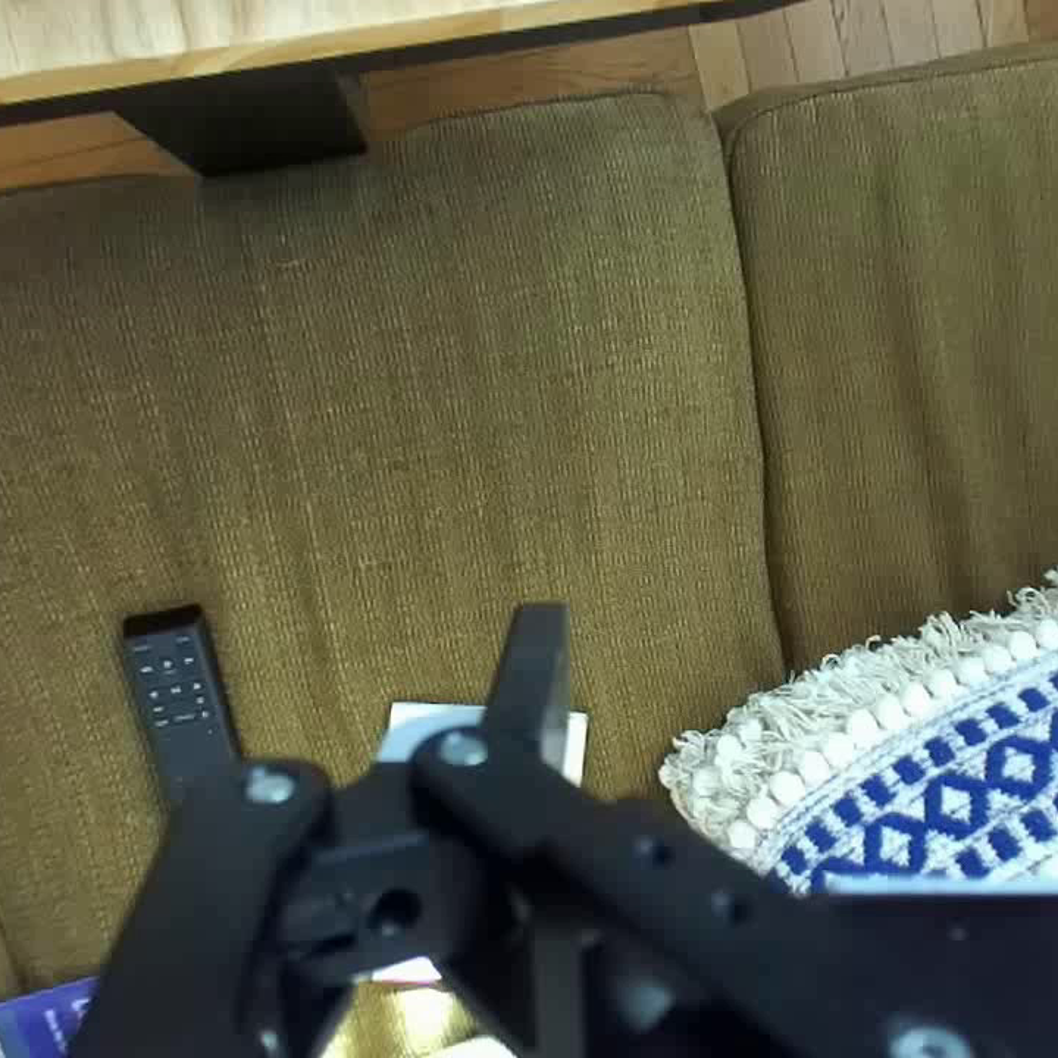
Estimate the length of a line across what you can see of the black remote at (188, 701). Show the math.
Physical size ≈ 5.1 cm
Edges: (138, 714), (223, 692)
Size in the image = √((223 - 138)² + (714 - 692)²) = 88 px
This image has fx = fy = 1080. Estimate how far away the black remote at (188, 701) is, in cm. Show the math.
Depth = focal length · physical size / size in the image = 1080 · 5.1 / 88 = 62.6 cm
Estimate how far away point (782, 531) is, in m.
0.714
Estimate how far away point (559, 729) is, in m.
0.142
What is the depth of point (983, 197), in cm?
69.2
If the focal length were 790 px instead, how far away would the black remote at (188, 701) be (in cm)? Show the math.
Depth = focal length · physical size / size in the image = 790 · 5.1 / 88 = 45.8 cm
